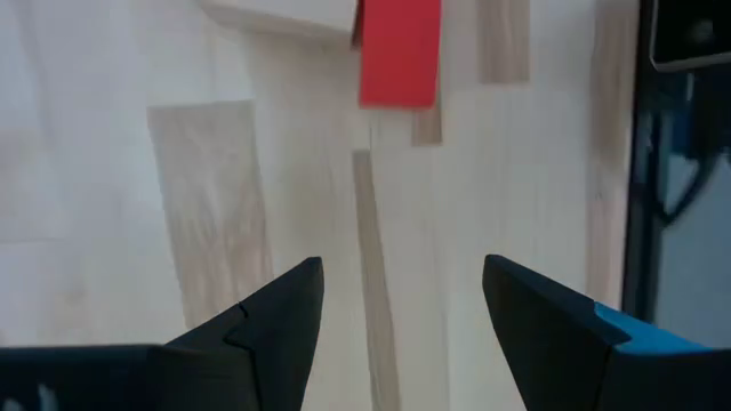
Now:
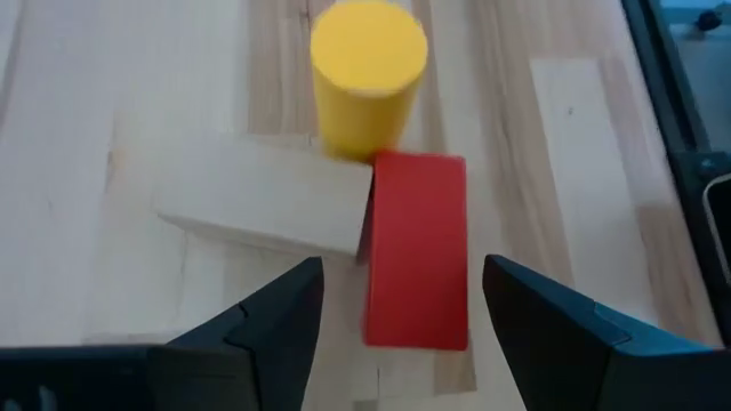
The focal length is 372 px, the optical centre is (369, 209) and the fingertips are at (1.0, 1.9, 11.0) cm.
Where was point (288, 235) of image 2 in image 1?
[297, 18]
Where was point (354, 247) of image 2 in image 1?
[349, 29]
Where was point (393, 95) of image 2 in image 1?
out of view
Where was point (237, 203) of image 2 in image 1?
out of view
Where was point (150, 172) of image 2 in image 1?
out of view
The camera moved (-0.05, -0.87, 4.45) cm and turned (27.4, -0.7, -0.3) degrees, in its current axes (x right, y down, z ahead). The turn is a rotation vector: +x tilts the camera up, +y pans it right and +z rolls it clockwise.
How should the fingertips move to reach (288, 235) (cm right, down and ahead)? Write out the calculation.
Match in image 1: (297, 18)
Lens distortion: small, but the parallax is too slight for a reliable depth
Depth by eye ≈ 11.0 cm
Right of the camera = (x − centre x) × depth / focal length = (288 − 369) × 11.0 / 372 = -2.4 cm
Down from the camera = (y − centre y) × depth / focal length = (235 − 209) × 11.0 / 372 = 0.8 cm
Offset = (right, down, depth) − fingertips = (-2.4, 0.8, 11.0) − (1.0, 1.9, 11.0) = (-3.4, -1.1, 0.0) cm
Between the fingers? maybe
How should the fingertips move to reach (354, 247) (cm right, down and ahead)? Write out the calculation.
Match in image 1: (349, 29)
Lens distortion: small, but the parallax is too slight for a reliable depth
Depth by eye ≈ 11.0 cm
Right of the camera = (x − centre x) × depth / focal length = (354 − 369) × 11.0 / 372 = -0.4 cm
Down from the camera = (y − centre y) × depth / focal length = (247 − 209) × 11.0 / 372 = 1.1 cm
Offset = (right, down, depth) − fingertips = (-0.4, 1.1, 11.0) − (1.0, 1.9, 11.0) = (-1.4, -0.8, 0.0) cm
Between the fingers? yes
